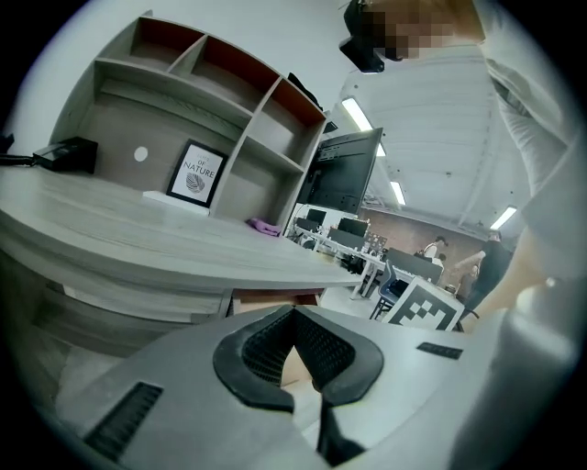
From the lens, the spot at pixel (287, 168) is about 53.5 centimetres away.
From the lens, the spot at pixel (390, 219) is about 431.1 centimetres away.
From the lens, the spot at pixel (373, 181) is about 338.4 centimetres away.
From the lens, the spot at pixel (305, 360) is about 8.2 centimetres away.
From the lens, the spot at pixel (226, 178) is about 38.6 centimetres away.
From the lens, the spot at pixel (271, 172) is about 56.8 centimetres away.
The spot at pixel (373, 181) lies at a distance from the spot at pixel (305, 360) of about 431.6 centimetres.
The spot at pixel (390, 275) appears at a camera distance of 133.3 centimetres.
